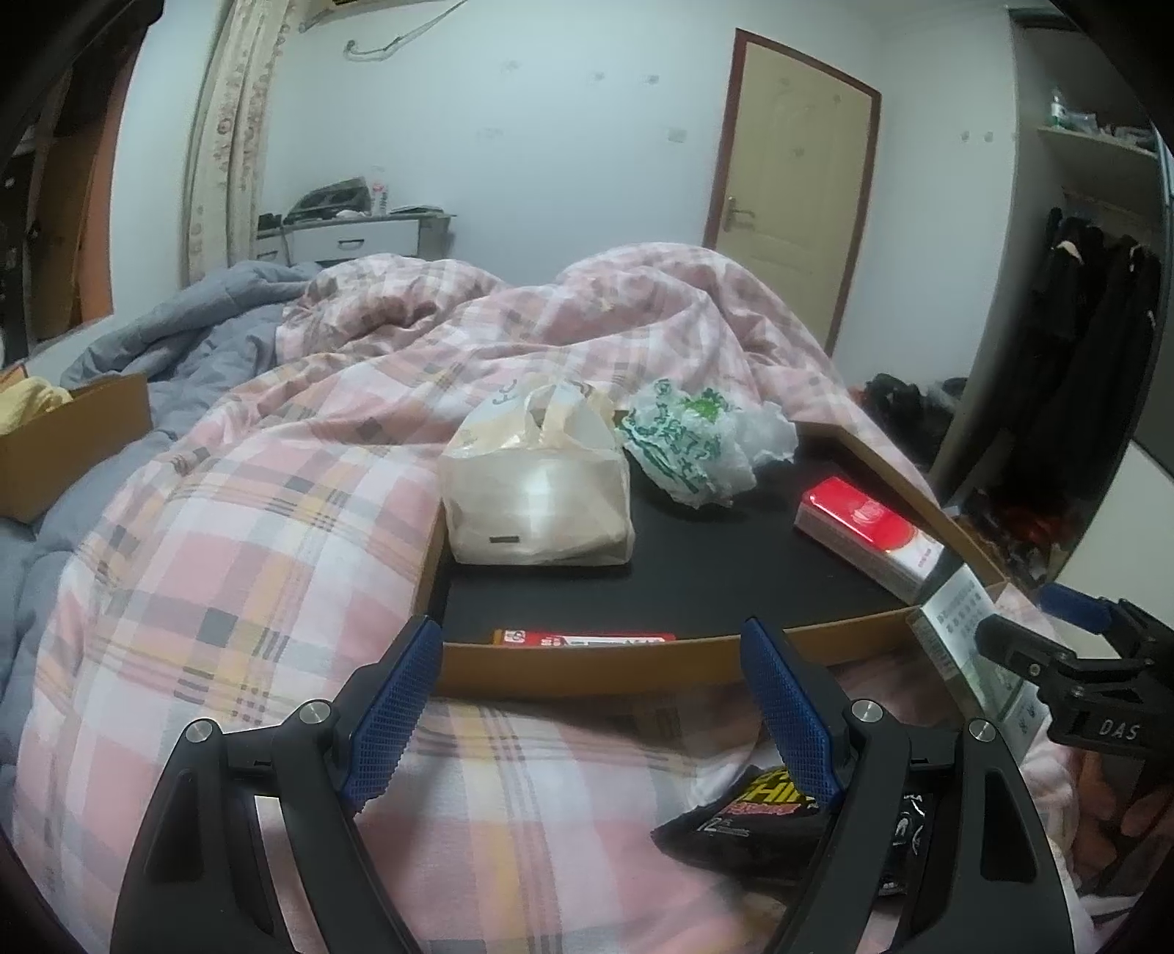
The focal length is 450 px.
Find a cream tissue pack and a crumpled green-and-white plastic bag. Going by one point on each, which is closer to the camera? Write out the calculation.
Cream tissue pack: pixel (538, 485), depth ≈ 19.1 cm
Crumpled green-and-white plastic bag: pixel (694, 439), depth ≈ 25.0 cm
Compare the depths: 19.1 < 25.0
Answer: cream tissue pack
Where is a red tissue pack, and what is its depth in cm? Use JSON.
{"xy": [869, 533], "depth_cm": 21.2}
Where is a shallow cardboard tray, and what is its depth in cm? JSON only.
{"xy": [587, 665], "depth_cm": 14.0}
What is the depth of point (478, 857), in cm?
8.1
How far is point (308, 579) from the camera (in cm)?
13.7
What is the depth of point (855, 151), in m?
1.438
